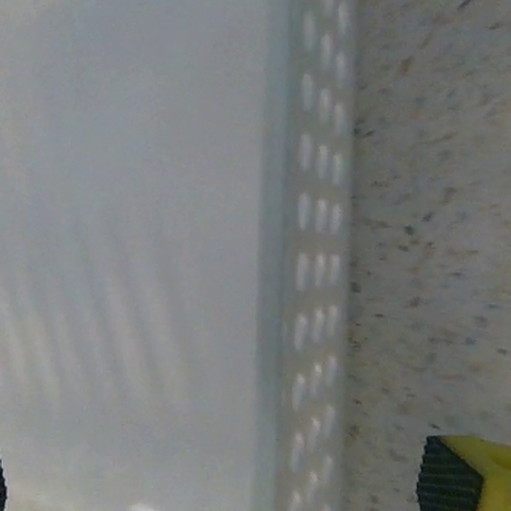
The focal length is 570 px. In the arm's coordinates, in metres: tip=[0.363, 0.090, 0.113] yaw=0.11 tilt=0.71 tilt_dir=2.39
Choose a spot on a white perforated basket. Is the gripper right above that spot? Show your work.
White perforated basket: pixel (44, 133)
Going straight down, the gripper lands at: (292, 421)
Error right in the picture: about -0.138 m
Error up in the picture: about 0.101 m
Picture right, in the arm's axes = (cos(yaw), sin(yaw)) = (cos(0.11), sin(0.11)) = (0.994, 0.110)
Picture up, in the arm's axes = (-sin(yaw), cos(yaw)) = (-0.110, 0.994)
Move = error right * picture right + error up * picture up = -0.138 * (0.994, 0.110) + 0.101 * (-0.110, 0.994) = (-0.148, 0.085) m
Goal = tip + move = (0.363, 0.090) + (-0.148, 0.085) = (0.215, 0.175) m
Distance to move = sqrt((-0.148)^2 + 0.085^2) = 0.171 m
Lined up (within 0.02 m)? 0.171 >= 0.02, so no
